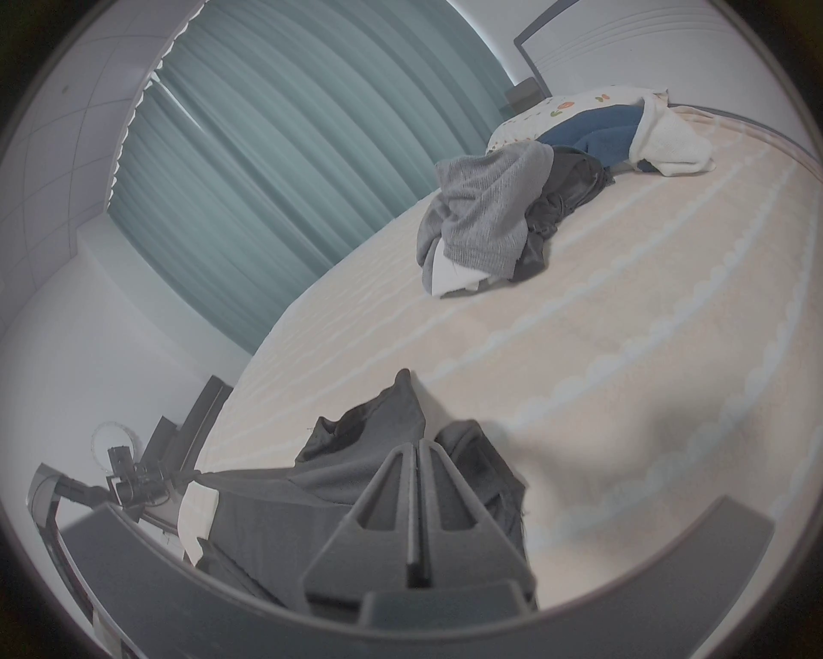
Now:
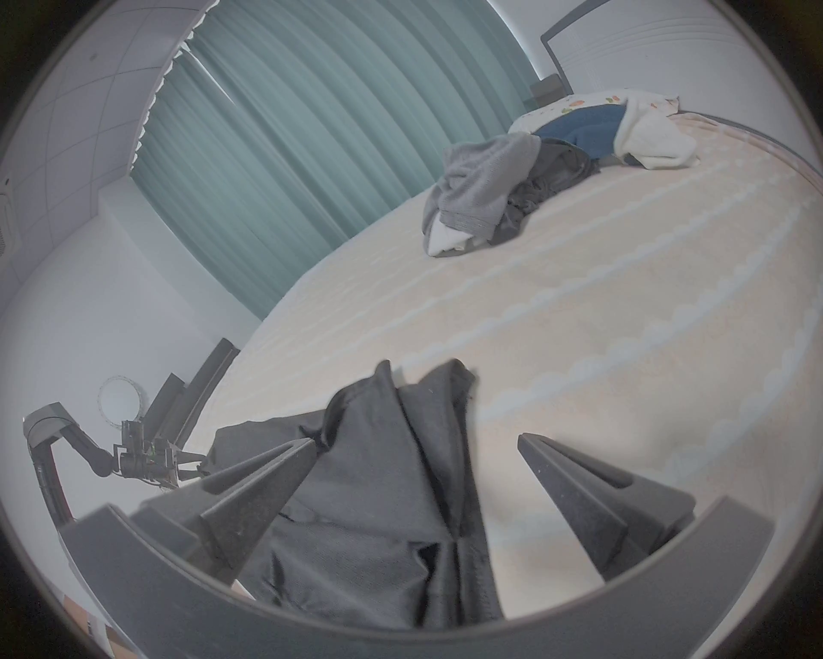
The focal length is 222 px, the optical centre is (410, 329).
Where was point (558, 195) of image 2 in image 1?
[576, 213]
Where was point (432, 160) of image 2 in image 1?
[413, 177]
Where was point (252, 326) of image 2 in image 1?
[242, 361]
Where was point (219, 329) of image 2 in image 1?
[208, 366]
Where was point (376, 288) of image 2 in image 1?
[372, 336]
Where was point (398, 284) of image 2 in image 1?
[398, 333]
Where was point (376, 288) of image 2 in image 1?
[372, 337]
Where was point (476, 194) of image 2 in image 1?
[492, 223]
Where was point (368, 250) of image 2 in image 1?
[356, 282]
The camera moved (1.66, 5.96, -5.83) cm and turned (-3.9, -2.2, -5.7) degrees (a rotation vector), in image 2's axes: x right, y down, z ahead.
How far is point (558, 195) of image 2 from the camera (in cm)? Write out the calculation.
Same point in image 1: (576, 213)
Lens distortion: too large to triangulate
Depth by eye ≈ 27.4 cm
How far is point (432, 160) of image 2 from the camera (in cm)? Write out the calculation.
Same point in image 1: (413, 177)
Lens distortion: too large to triangulate
Depth by eye ≈ 112.2 cm
